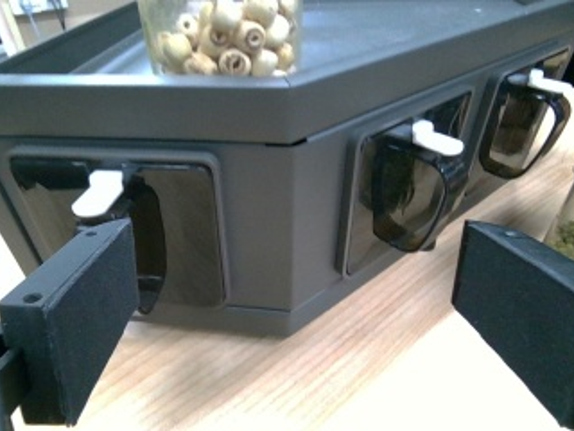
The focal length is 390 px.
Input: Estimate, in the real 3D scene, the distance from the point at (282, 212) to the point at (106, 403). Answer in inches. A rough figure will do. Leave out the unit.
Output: 5
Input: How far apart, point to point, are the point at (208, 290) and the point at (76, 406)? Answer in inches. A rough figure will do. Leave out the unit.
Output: 4
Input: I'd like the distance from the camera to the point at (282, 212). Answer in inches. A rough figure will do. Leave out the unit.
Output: 6
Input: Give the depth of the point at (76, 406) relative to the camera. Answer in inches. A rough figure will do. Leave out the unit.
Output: 3
